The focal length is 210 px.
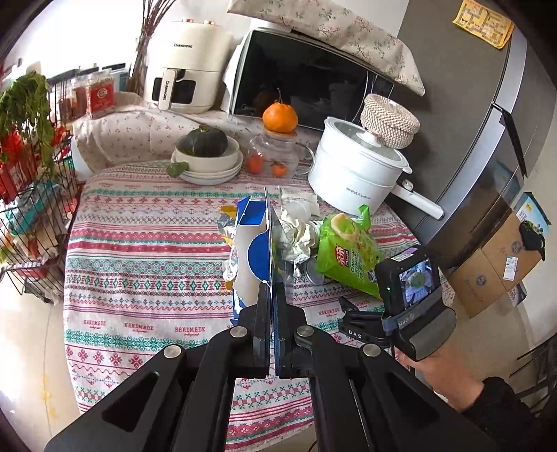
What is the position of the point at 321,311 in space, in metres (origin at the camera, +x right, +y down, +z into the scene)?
(0.078, 0.122, 0.316)

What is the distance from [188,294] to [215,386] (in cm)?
25.1

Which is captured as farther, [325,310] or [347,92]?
[347,92]

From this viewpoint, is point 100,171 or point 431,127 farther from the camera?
point 431,127

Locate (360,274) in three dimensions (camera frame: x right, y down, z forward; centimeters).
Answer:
(13.7, 6.2, 31.0)

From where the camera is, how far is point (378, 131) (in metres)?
0.436

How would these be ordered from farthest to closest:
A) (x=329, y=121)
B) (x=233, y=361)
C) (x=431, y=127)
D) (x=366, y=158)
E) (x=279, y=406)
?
(x=431, y=127)
(x=329, y=121)
(x=366, y=158)
(x=279, y=406)
(x=233, y=361)

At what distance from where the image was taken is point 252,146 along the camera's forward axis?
0.487m

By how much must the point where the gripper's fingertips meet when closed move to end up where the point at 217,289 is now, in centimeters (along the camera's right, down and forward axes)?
(-7.9, 4.6, 16.6)

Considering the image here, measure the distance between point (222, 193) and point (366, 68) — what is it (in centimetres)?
52.7

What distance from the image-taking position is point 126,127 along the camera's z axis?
427 mm

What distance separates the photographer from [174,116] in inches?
18.43

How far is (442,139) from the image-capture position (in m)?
0.489

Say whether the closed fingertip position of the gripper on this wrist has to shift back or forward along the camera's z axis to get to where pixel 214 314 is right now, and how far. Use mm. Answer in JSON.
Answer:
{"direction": "forward", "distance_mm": 139}

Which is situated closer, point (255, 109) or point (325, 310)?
point (325, 310)

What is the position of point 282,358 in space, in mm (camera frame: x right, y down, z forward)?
(4, 47, 71)

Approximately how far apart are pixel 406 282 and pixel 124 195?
1.657ft

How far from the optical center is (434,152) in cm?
52.5

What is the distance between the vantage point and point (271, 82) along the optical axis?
43.3cm

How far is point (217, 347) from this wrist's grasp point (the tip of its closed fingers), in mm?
65

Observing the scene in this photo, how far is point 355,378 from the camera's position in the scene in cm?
6.2

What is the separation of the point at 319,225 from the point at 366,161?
0.563ft

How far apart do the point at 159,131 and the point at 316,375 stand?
60.5cm

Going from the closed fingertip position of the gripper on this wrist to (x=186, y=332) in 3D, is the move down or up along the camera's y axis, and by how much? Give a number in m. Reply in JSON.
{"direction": "down", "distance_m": 0.092}

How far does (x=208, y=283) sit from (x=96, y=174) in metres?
0.403

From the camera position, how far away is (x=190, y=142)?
0.406m

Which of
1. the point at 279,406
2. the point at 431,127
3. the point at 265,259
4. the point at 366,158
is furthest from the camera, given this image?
the point at 431,127
